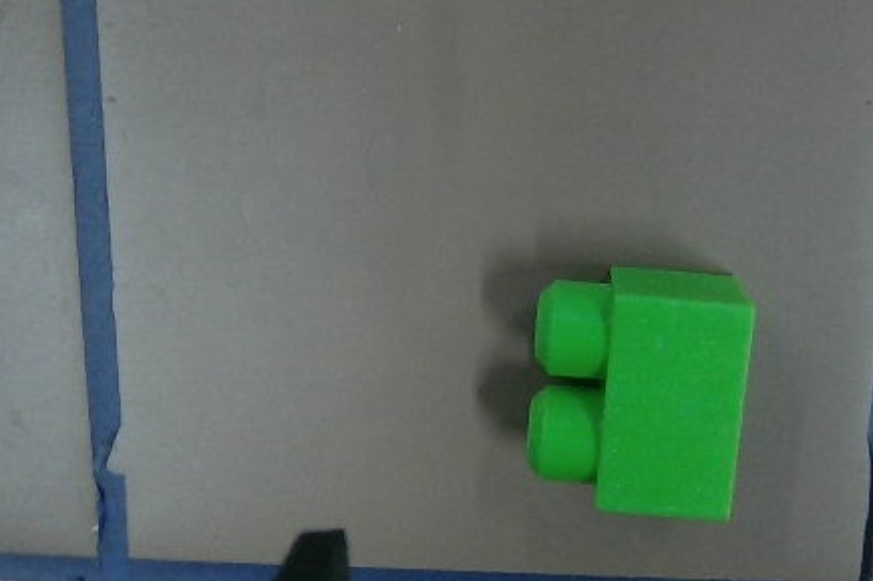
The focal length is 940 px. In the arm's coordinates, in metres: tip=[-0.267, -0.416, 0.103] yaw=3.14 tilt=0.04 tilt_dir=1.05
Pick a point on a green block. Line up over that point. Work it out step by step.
Green block: at (650, 395)
Spot straight below the gripper: (611, 377)
Error right in the picture ≈ 0.011 m
Error up in the picture ≈ -0.005 m
Picture right, in the arm's axes = (cos(yaw), sin(yaw)) = (cos(3.14), sin(3.14)) = (-1.000, 0.002)
Picture up, in the arm's axes = (-sin(yaw), cos(yaw)) = (-0.002, -1.000)
Move = error right · picture right + error up · picture up = 0.011 · (-1.000, 0.002) + (-0.005) · (-0.002, -1.000) = (-0.011, 0.005) m
New position = tip + move = (-0.267, -0.416) + (-0.011, 0.005) = (-0.278, -0.411) m
Length of the move = √((-0.011)² + 0.005²) = 0.012 m
Lined up before the move (within 0.02 m)? 0.012 < 0.02, so yes
